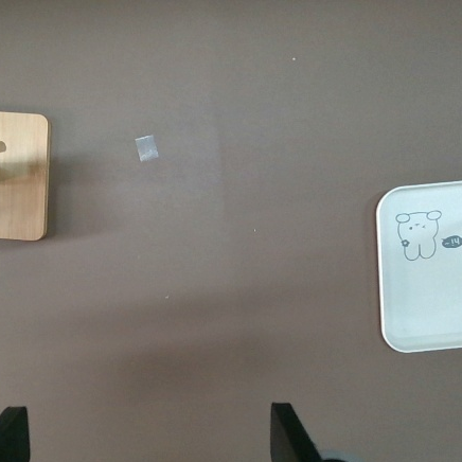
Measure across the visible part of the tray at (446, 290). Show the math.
Physical size ≈ 22.0 cm
Opposite edges: (444, 183), (452, 348)
Size in pixels = √((452 − 444)² + (348 − 183)²) = 165 px
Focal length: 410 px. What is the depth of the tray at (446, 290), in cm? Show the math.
Distance = focal length × physical size / size in pixels = 410 × 22.0 / 165 = 54.7 cm
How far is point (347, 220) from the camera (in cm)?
53.4
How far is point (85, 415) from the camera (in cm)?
56.1
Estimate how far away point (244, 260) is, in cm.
53.9
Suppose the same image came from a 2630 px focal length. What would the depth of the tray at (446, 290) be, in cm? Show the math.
Distance = focal length × physical size / size in pixels = 2630 × 22.0 / 165 = 350.7 cm
